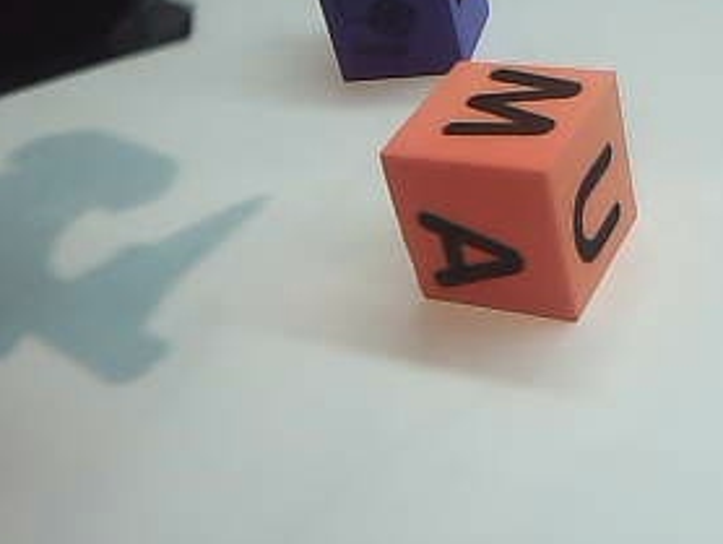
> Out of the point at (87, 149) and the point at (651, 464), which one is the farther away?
point at (87, 149)
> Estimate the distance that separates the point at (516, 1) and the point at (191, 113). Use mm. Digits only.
139
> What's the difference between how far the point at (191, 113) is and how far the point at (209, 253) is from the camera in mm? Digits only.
84
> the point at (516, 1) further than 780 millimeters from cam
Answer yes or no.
no
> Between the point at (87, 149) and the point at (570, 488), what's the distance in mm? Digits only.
267
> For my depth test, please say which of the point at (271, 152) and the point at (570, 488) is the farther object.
point at (271, 152)
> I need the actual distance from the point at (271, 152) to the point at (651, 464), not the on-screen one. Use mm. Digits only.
209
